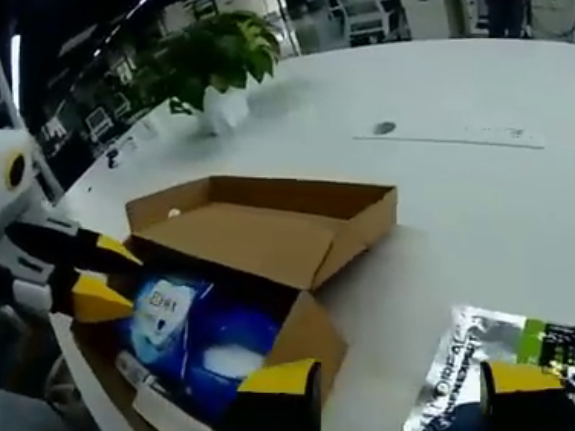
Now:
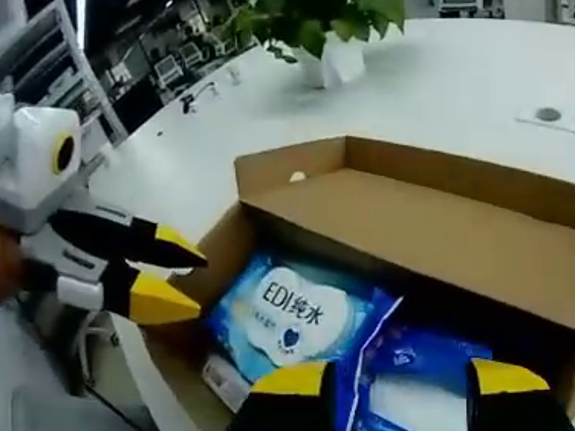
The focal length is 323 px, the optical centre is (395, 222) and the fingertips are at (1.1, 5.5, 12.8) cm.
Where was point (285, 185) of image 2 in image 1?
[164, 220]
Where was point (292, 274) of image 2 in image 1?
[166, 283]
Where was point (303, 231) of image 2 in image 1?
[171, 250]
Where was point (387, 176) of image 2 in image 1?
[241, 204]
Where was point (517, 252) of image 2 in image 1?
[295, 243]
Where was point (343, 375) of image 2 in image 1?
[179, 341]
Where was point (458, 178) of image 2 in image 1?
[290, 197]
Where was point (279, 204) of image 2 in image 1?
[155, 233]
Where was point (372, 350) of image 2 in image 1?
[196, 322]
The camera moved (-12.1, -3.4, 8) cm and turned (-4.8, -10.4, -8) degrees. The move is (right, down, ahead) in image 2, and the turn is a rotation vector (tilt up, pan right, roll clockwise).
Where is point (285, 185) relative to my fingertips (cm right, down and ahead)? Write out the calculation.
Match in image 1: (164, 220)
Lens distortion: too large to triangulate
Estimated depth: about 31.0 cm
Right of the camera: about -11.1 cm
Down from the camera: about -3.7 cm
From the fingertips = (right, down, depth) - fingertips = (-11.1, -3.7, 31.0) - (1.1, 5.5, 12.8) = (-12.2, -9.2, 18.2) cm
Between the fingers? no
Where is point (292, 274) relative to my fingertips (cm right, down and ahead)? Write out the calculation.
Match in image 1: (166, 283)
Lens distortion: too large to triangulate
Estimated depth: about 26.1 cm
Right of the camera: about -8.7 cm
Down from the camera: about 4.4 cm
From the fingertips = (right, down, depth) - fingertips = (-8.7, 4.4, 26.1) - (1.1, 5.5, 12.8) = (-9.8, -1.1, 13.3) cm
Between the fingers? no
